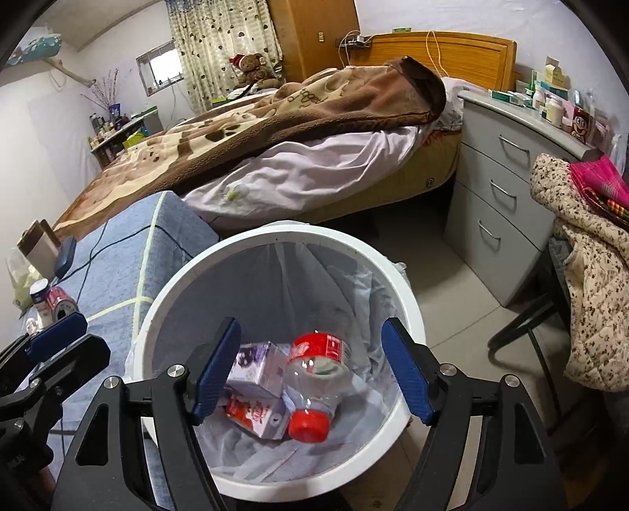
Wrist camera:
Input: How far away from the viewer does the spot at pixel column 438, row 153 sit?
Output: ~0.589 m
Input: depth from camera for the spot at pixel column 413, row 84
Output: ~0.519 m
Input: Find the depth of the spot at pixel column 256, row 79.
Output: ~1.847 m
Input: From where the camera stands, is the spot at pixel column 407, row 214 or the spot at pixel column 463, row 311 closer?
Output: the spot at pixel column 463, row 311
